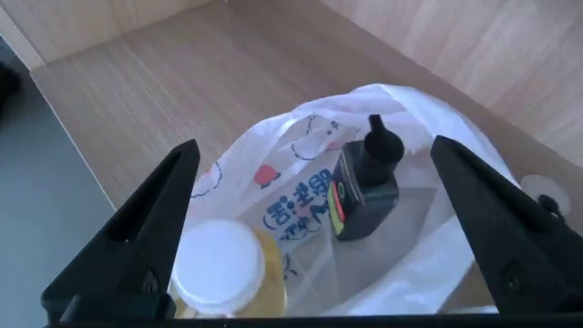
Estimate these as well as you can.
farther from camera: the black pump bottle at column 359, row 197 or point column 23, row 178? point column 23, row 178
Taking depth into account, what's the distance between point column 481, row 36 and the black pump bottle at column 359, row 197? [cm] 30.1
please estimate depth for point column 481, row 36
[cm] 37.9
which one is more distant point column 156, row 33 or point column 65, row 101 point column 156, row 33
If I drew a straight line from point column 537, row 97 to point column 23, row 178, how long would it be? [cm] 160.1
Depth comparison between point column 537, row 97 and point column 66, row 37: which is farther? point column 66, row 37
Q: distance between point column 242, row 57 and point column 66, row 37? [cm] 25.6
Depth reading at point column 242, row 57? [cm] 46.6
